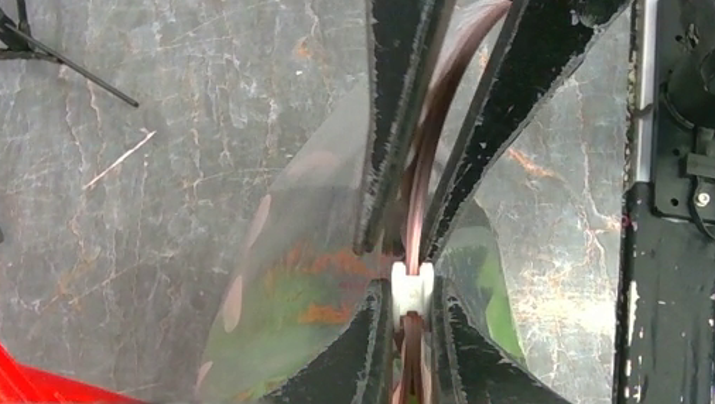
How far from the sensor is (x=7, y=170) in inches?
19.93

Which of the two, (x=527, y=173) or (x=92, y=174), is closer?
(x=527, y=173)

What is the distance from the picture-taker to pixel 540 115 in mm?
470

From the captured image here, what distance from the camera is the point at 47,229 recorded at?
486 millimetres

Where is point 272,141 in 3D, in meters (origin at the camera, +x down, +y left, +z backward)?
(-0.047, 0.065, -0.489)

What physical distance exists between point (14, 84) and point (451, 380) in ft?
1.79

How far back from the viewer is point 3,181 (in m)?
0.50

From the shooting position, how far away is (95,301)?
1.523ft

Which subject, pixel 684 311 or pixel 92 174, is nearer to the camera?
pixel 684 311

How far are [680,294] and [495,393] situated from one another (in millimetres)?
401

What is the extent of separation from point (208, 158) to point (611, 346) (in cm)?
33.2

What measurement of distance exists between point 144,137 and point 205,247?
106 mm

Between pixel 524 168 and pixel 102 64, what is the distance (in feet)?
1.16

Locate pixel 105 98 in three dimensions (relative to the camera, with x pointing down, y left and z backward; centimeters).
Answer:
(-8.4, 20.2, -51.7)

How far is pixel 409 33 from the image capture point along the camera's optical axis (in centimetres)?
11.5

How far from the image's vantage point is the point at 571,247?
43.6 cm

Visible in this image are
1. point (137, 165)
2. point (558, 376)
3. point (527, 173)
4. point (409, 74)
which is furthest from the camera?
point (137, 165)

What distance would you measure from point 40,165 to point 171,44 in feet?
0.46

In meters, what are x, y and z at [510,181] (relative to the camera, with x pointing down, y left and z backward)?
(-0.016, -0.117, -0.457)

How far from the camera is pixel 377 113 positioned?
0.13 meters

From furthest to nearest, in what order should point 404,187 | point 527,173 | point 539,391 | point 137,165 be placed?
point 137,165, point 527,173, point 404,187, point 539,391

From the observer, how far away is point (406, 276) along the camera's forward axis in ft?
0.45

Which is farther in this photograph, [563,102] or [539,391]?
[563,102]
